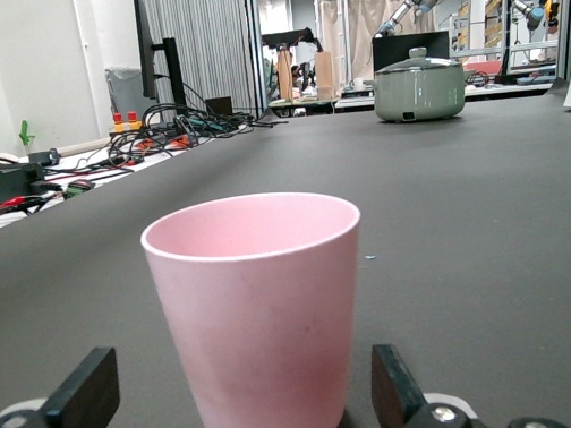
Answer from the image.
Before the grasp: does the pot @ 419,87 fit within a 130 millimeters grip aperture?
nope
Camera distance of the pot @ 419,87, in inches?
44.9 inches
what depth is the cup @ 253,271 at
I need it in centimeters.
12.2 centimeters
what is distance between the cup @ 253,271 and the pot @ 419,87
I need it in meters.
1.139 meters
